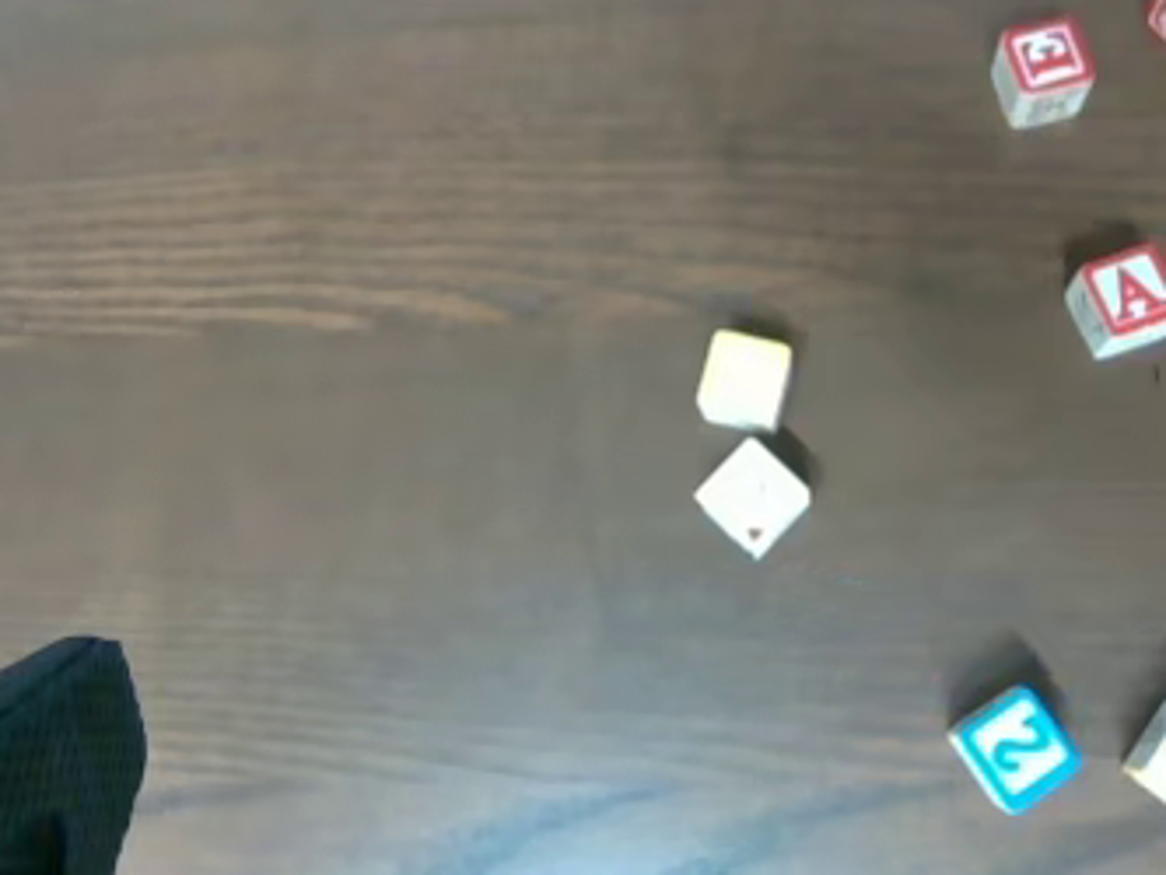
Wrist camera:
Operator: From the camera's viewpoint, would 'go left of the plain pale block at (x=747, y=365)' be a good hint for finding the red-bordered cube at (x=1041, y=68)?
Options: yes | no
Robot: no
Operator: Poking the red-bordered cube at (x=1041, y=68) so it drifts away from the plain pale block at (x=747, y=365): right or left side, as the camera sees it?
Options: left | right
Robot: left
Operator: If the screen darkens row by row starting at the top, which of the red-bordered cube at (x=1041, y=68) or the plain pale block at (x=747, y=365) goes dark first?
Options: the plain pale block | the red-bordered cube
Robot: the red-bordered cube
